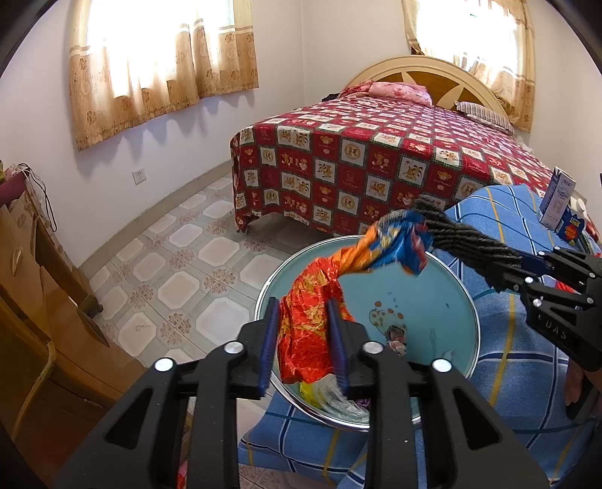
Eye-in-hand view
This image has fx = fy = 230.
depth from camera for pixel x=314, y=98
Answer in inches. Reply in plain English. It's roughly 95.9in from the lens.
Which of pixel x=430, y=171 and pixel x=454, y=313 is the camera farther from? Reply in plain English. The farther one is pixel x=430, y=171.
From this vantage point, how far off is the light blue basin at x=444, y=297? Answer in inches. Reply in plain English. 9.1in.
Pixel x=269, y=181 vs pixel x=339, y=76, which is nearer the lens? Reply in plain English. The nearer one is pixel x=269, y=181.
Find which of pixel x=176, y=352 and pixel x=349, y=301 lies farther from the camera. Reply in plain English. The more distant is pixel x=176, y=352.
